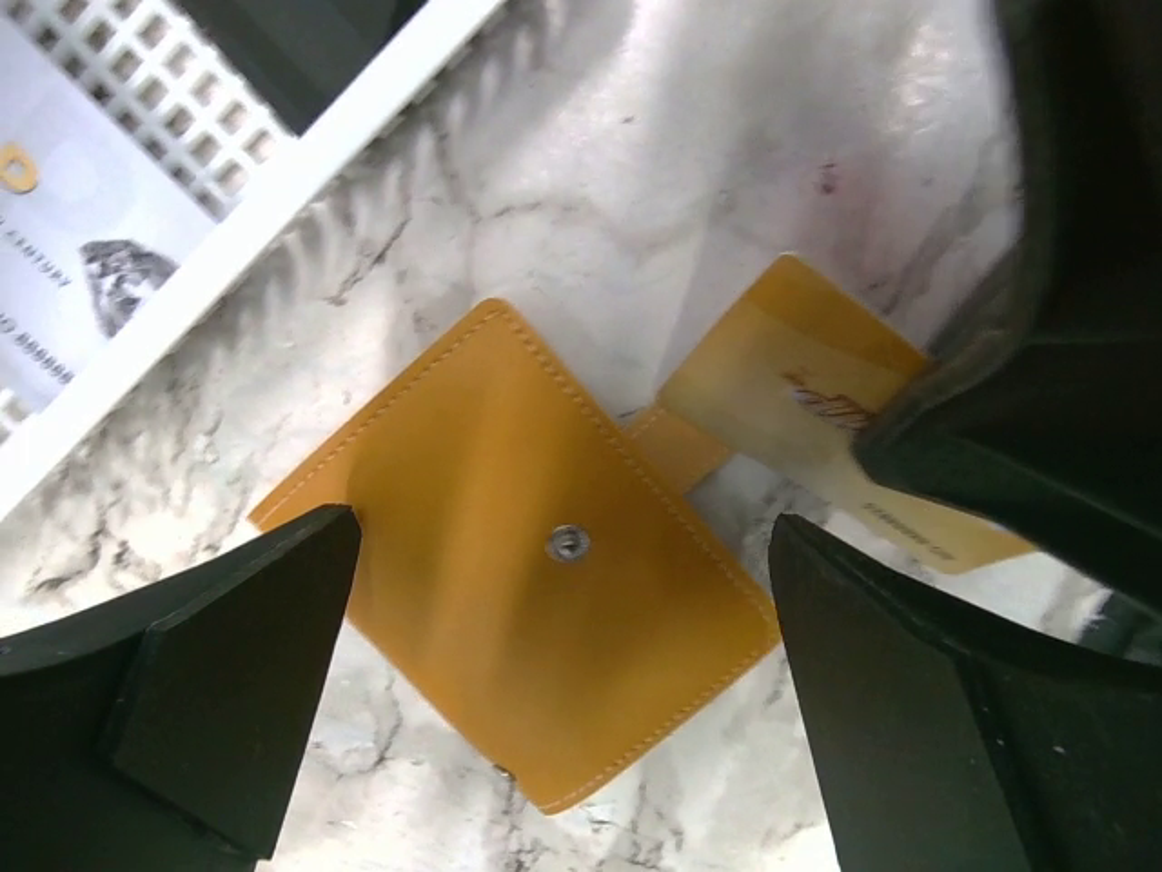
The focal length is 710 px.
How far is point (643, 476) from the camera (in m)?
0.16
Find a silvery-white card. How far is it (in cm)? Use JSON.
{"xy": [98, 226], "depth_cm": 14.4}
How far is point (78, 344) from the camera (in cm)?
15.0
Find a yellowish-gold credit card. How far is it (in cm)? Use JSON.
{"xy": [796, 367], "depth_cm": 14.5}
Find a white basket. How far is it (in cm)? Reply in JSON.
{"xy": [138, 55], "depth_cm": 15.0}
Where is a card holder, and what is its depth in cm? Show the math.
Pixel: (541, 585)
Edges: (376, 396), (687, 716)
Size in the image = √((687 − 376)² + (716 − 396)²) = 446 px
Physical size ≈ 10.4 cm
Distance = focal length × physical size ÷ size in the image = 710 × 10.4 ÷ 446 = 16.6 cm
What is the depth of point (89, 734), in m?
0.07
